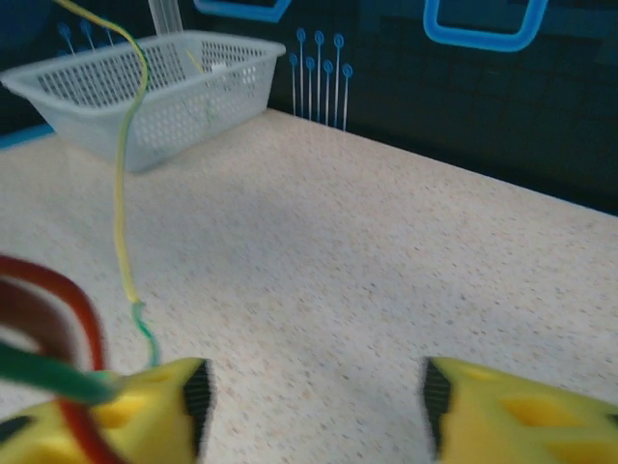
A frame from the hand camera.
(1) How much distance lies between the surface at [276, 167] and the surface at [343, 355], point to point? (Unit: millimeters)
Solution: 299
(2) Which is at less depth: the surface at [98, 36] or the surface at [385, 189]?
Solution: surface at [385, 189]
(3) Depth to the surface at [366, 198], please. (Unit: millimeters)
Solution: 452
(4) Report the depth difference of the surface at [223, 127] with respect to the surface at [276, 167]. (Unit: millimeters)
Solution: 82
